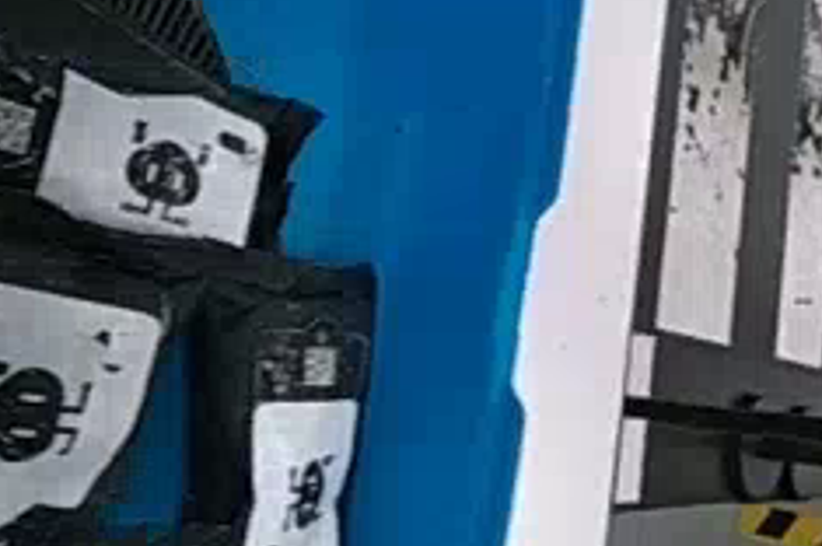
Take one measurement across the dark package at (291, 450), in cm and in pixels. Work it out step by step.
Physical size: about 5.9 cm
Edge pixels: (194, 445), (351, 454)
Size in the image = sqrt((351 - 194)^2 + (454 - 445)^2) = 157 px
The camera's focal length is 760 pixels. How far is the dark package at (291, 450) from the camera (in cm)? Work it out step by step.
Depth = focal length * physical size / size in the image = 760 * 5.9 / 157 = 28.6 cm
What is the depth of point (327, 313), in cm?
28.2
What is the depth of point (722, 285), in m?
2.13
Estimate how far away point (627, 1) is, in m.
0.48
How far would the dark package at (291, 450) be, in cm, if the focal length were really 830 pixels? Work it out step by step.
Depth = focal length * physical size / size in the image = 830 * 5.9 / 157 = 31.2 cm
